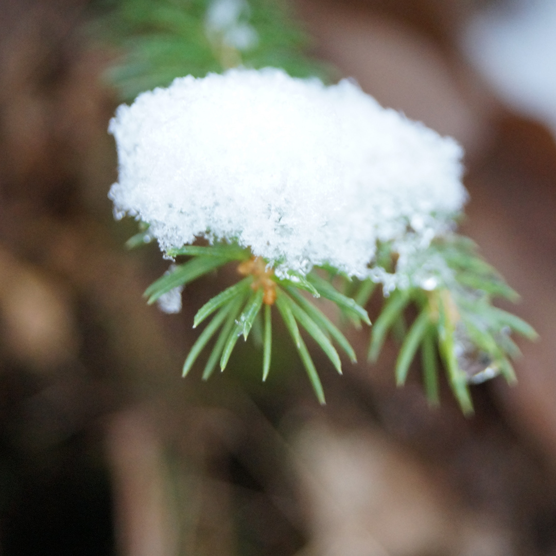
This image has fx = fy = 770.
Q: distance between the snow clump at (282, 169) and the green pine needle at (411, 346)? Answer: 1.8 inches
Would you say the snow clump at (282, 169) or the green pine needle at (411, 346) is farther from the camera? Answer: the green pine needle
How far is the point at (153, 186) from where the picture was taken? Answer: 4.5 inches
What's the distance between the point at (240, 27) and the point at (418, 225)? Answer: 3.4 inches
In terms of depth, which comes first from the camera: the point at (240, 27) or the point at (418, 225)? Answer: the point at (418, 225)
